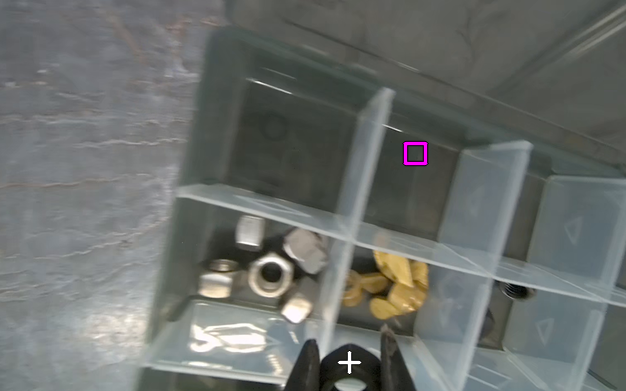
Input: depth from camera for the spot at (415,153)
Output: approximately 17.6cm
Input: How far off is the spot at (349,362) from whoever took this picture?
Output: approximately 8.4cm
